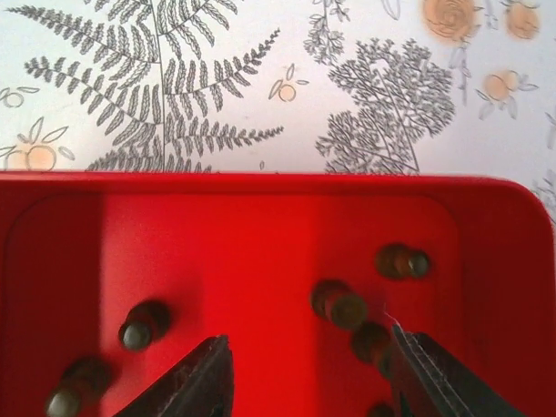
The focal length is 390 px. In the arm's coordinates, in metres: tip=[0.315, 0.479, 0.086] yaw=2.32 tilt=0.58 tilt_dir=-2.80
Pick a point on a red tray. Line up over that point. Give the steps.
Red tray: pixel (56, 247)
Spot straight below the gripper: (280, 314)
Gap right in the picture ≈ -0.085 m
Gap up in the picture ≈ 0.029 m
Picture right, in the arm's axes = (cos(yaw), sin(yaw)) = (cos(2.32), sin(2.32)) = (-0.681, 0.732)
Picture up, in the arm's axes = (-sin(yaw), cos(yaw)) = (-0.732, -0.681)
Move = gap right · picture right + gap up · picture up = -0.085 · (-0.681, 0.732) + 0.029 · (-0.732, -0.681) = (0.037, -0.082) m
Goal = tip + move = (0.315, 0.479) + (0.037, -0.082) = (0.352, 0.397) m
Length of the move = √(0.037² + (-0.082)²) = 0.090 m
Lined up before the move (within 0.02 m)? 0.090 ≥ 0.02, so no
